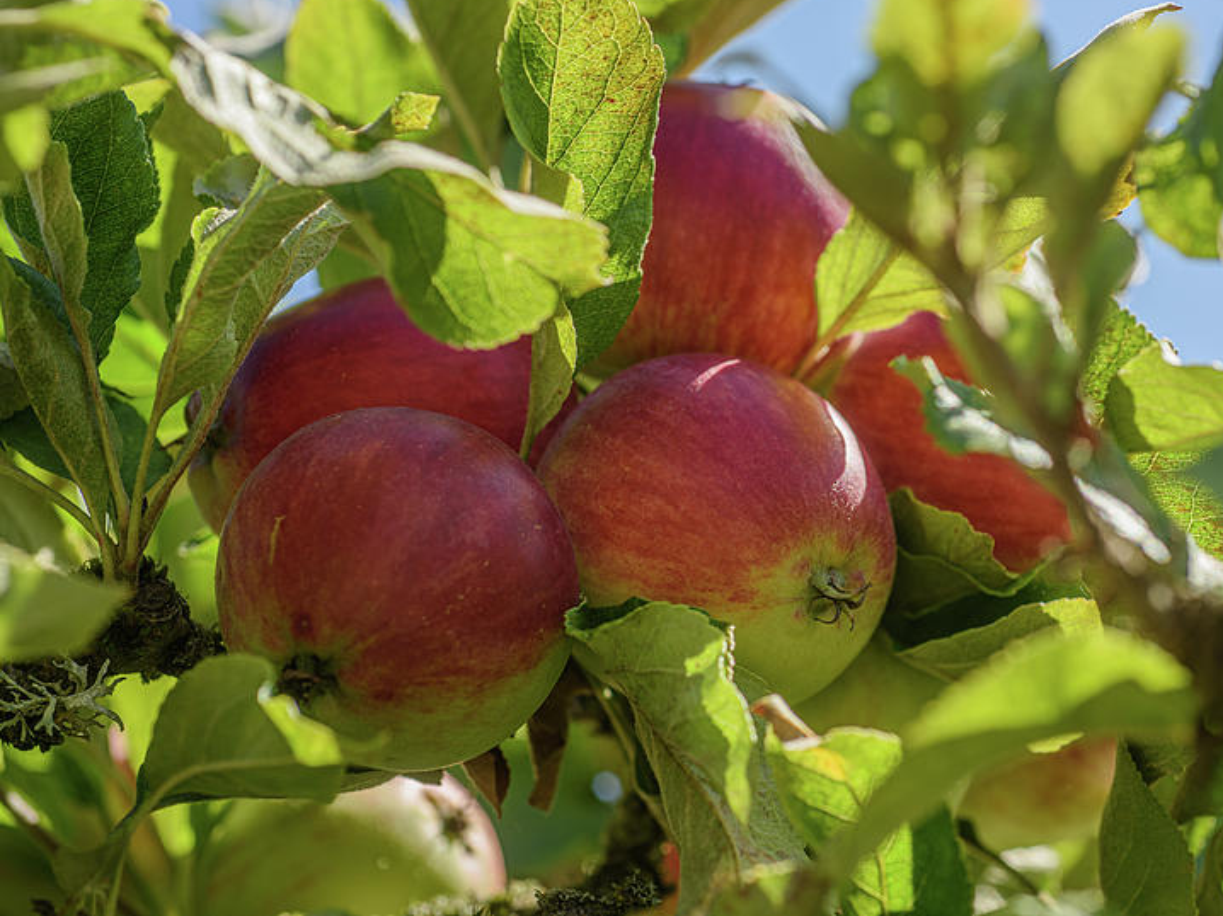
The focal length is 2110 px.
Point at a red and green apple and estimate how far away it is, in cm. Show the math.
Pixel: (399, 583)
Opposite edges: (276, 450), (525, 719)
Size in the image = sqrt((525 - 276)^2 + (719 - 450)^2) = 367 px
Physical size ≈ 6.8 cm
Distance = focal length * physical size / size in the image = 2110 * 6.8 / 367 = 39.1 cm
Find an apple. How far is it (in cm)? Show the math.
Pixel: (351, 377)
Opposite edges: (188, 421), (528, 343)
Size in the image = sqrt((528 - 188)^2 + (421 - 343)^2) = 349 px
Physical size ≈ 7.6 cm
Distance = focal length * physical size / size in the image = 2110 * 7.6 / 349 = 45.9 cm
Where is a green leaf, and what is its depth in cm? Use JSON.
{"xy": [588, 118], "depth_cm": 40.5}
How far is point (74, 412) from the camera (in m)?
0.42
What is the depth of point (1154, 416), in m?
0.35
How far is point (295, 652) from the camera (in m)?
0.39
